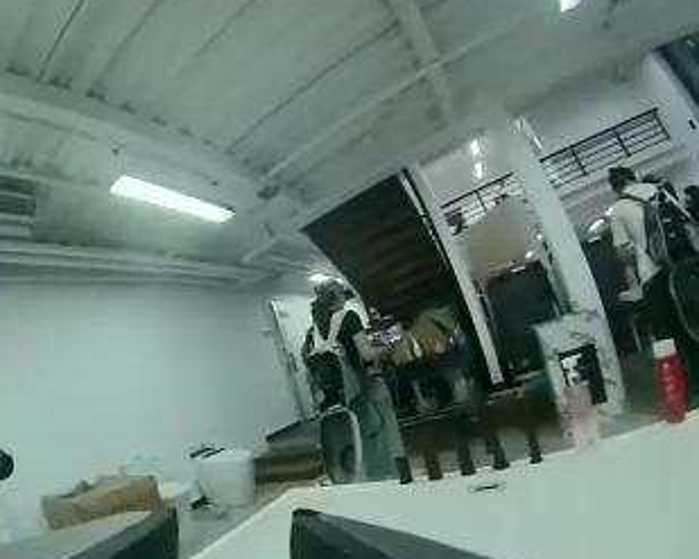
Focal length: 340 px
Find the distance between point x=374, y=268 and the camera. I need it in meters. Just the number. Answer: 4.61
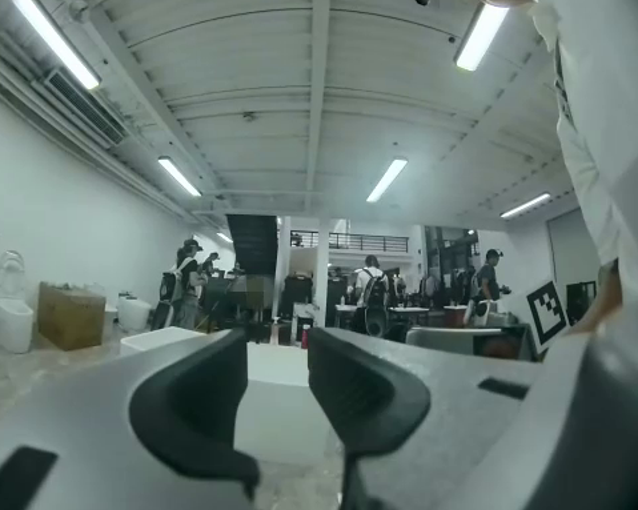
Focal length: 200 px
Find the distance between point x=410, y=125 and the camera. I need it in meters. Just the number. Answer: 2.02
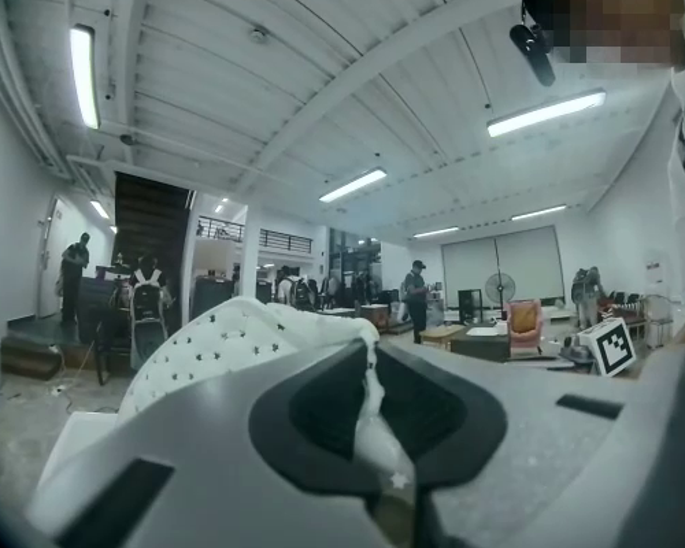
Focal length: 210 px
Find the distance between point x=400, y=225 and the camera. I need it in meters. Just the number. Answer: 4.62
